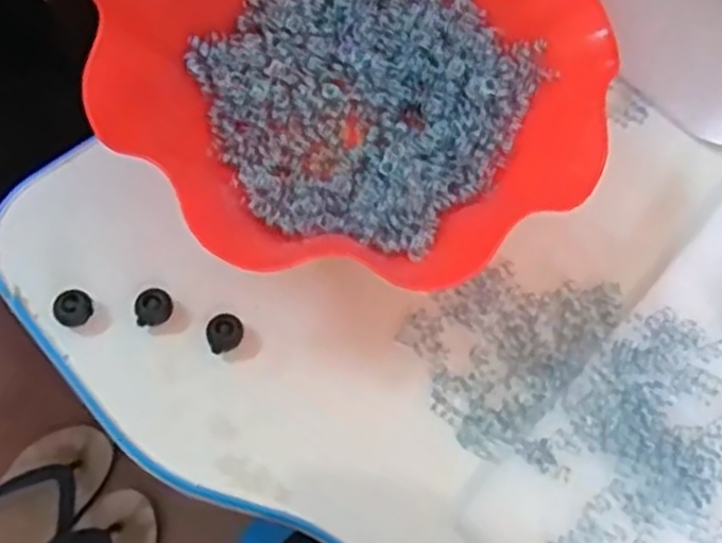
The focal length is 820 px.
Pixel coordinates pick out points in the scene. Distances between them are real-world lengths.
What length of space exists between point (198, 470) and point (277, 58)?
199 millimetres

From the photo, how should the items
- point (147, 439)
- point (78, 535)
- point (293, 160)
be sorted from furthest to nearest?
point (78, 535) > point (293, 160) > point (147, 439)

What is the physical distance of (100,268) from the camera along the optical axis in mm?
366

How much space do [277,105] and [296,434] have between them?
0.16 meters

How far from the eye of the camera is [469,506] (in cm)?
34.6

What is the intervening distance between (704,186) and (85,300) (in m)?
0.31

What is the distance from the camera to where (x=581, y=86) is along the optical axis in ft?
1.23

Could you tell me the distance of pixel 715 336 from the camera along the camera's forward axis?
0.38m

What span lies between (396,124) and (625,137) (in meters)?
0.12

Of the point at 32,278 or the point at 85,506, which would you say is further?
the point at 85,506

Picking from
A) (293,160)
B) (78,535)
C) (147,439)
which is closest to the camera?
(147,439)

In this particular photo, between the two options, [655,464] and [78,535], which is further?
[78,535]

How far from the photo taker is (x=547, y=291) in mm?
385

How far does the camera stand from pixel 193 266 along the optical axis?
0.37 meters

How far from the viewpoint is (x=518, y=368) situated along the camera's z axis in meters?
0.37

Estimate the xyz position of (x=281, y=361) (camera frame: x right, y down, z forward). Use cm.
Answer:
(-3.4, 3.9, 35.9)

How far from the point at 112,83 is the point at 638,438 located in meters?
0.27

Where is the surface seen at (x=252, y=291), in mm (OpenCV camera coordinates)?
(-48, 9, 366)

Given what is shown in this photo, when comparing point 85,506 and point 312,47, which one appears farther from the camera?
point 85,506

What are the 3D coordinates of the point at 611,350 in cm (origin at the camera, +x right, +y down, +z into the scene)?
(11.1, 3.5, 36.7)

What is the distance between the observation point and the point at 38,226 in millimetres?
370

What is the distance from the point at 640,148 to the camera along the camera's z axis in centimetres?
42.6

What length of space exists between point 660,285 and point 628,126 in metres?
0.09
